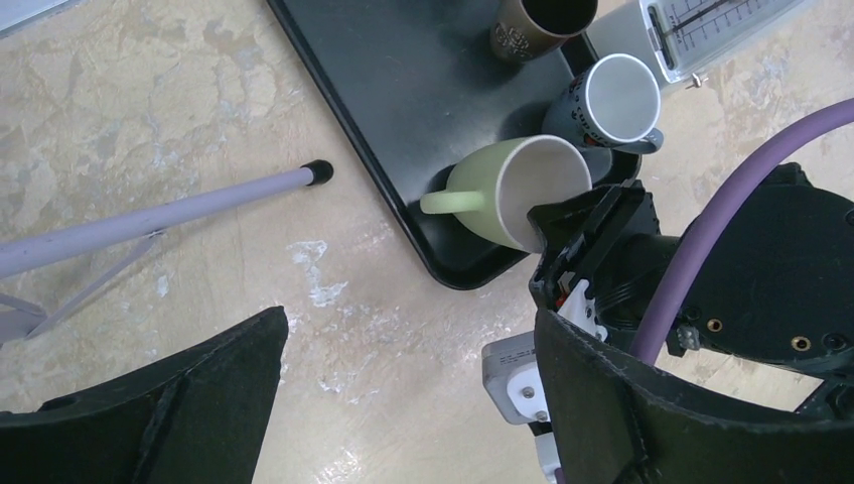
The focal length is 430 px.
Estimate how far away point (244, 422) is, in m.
0.112
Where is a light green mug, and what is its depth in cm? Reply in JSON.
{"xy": [523, 173], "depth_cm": 33.2}
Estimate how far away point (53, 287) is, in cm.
31.6
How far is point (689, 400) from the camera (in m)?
0.073
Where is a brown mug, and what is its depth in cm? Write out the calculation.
Pixel: (517, 29)
Endpoints: (490, 31), (581, 31)
Span in the image = 581 - 490 = 91 px
Physical span ≈ 7.5 cm
Depth = focal length × physical span / span in the image = 430 × 7.5 / 91 = 35.4 cm
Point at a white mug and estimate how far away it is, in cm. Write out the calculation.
Pixel: (612, 116)
Endpoints: (559, 97), (660, 106)
Span in the image = √((660 - 559)² + (106 - 97)²) = 101 px
Physical span ≈ 7.9 cm
Depth = focal length × physical span / span in the image = 430 × 7.9 / 101 = 33.6 cm
